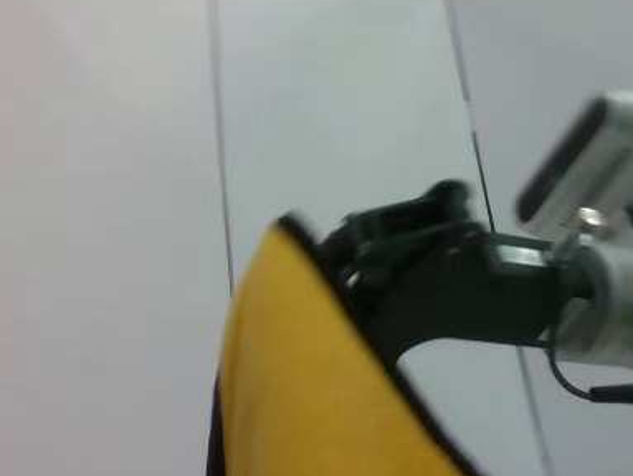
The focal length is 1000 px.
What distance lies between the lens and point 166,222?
2.179 feet

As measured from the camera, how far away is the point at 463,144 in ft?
3.218

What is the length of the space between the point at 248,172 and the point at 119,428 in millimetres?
228

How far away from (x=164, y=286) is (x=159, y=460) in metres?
0.110

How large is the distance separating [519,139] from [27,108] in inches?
20.18

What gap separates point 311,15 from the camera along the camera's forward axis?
0.864m

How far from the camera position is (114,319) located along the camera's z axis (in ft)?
2.001

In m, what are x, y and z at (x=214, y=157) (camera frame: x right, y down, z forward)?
(-0.072, -0.057, 0.716)

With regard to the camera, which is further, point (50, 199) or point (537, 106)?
point (537, 106)

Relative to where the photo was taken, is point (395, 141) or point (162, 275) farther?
point (395, 141)

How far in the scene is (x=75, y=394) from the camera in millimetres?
573

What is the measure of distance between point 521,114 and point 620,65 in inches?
4.07

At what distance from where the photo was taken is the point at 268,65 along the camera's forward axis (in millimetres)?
796

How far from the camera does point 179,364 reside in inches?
24.92

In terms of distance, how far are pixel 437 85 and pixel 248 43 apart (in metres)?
0.261

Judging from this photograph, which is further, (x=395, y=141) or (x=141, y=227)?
(x=395, y=141)

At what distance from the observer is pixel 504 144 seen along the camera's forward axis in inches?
38.48

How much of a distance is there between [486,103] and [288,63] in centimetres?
26.9

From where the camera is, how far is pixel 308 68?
0.835 metres

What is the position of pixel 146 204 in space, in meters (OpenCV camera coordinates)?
(-0.109, -0.022, 0.657)

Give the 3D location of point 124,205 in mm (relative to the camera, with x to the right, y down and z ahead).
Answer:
(-121, -20, 644)
